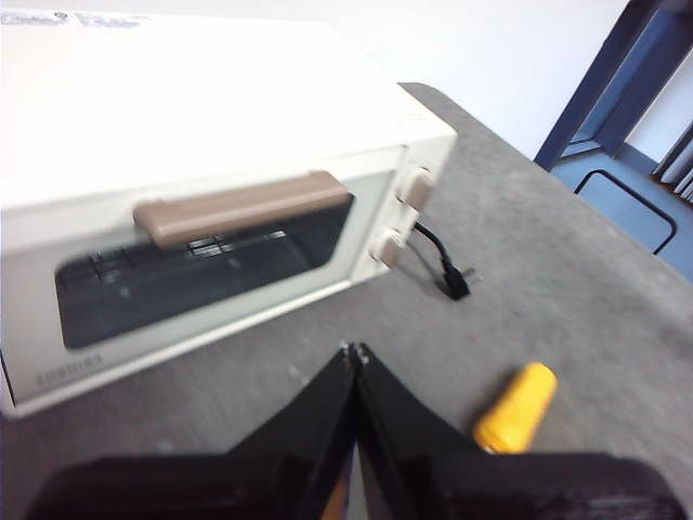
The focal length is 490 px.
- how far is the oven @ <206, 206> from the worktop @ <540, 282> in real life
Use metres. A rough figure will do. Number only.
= 0.51
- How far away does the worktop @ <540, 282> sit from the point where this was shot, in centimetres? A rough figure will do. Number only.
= 66
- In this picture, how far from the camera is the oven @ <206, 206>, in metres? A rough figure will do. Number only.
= 0.29
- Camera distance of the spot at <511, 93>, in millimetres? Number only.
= 1350
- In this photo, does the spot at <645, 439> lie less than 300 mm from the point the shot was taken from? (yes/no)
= No
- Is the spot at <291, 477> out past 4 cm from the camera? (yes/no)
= Yes
